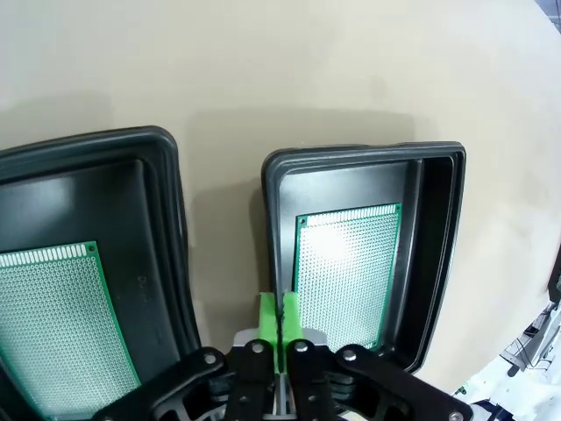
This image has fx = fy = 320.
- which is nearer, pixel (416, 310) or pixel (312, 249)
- Weighing pixel (416, 310) against pixel (312, 249) for camera distance, the nearer is pixel (312, 249).
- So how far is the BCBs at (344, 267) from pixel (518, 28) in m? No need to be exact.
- Going straight from the BCBs at (344, 267) to pixel (518, 28) covers 0.33 metres.
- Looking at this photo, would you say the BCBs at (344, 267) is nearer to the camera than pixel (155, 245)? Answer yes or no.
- No.
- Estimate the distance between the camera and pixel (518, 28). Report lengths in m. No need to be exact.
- Pixel (518, 28) has a depth from the camera of 0.23 metres.
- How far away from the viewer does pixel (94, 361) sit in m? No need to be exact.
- Pixel (94, 361) lies at roughly 0.14 metres from the camera.
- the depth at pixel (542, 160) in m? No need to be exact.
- The distance between the camera and pixel (542, 160) comes out to 0.32 metres.
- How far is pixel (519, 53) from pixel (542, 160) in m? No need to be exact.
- Straight-line distance, pixel (519, 53) to pixel (542, 160): 0.16 metres.
